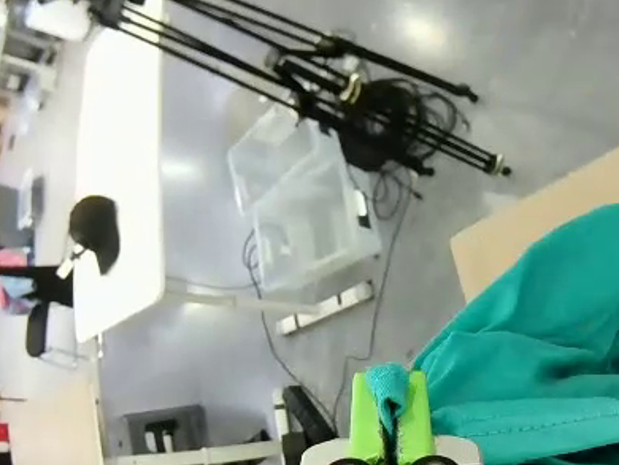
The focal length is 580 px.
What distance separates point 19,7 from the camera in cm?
472.7

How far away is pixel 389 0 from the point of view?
216.3 centimetres

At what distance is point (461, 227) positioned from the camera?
1777 mm

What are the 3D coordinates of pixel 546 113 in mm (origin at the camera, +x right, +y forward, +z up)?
(705, 1606, 356)

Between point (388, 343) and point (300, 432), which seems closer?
point (388, 343)

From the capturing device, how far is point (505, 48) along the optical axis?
174.2cm

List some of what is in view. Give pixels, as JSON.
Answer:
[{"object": "shirt", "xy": [588, 361]}]

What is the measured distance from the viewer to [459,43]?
6.179ft

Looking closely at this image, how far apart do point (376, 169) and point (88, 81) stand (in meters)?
1.18

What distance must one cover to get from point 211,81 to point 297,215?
1.20m

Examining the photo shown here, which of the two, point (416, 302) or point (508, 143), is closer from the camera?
point (508, 143)

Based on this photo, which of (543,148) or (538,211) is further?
(543,148)

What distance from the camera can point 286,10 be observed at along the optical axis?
2.67 metres

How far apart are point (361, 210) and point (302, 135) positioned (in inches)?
19.64

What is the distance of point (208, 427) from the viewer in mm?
2622

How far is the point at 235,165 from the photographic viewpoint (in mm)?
2476

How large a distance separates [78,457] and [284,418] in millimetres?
795

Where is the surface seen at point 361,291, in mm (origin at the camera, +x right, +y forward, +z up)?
(178, 2007, -205)
